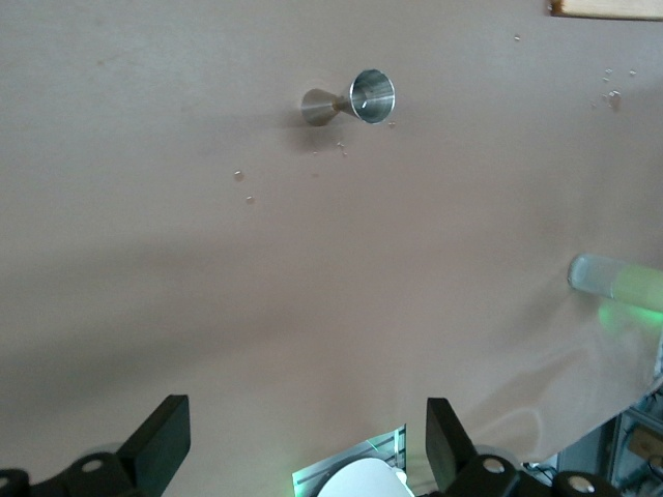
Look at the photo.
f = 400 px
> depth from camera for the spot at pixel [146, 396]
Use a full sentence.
From the viewpoint of this photo, the spot at pixel [146, 396] is 44.6 cm away.
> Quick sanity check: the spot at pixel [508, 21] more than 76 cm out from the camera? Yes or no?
no
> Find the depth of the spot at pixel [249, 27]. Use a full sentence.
The photo places the spot at pixel [249, 27] at a depth of 40.7 cm.
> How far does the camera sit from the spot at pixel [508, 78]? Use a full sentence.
Seen from the camera, the spot at pixel [508, 78] lies at a depth of 58.2 cm.
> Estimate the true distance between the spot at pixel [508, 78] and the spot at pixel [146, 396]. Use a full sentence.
The spot at pixel [508, 78] and the spot at pixel [146, 396] are 63.8 cm apart.
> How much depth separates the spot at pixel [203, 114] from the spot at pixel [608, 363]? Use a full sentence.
The depth of the spot at pixel [608, 363] minus the depth of the spot at pixel [203, 114] comes out to 52.1 cm.
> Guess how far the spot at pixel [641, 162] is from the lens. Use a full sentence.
The camera sees the spot at pixel [641, 162] at a depth of 79.5 cm.
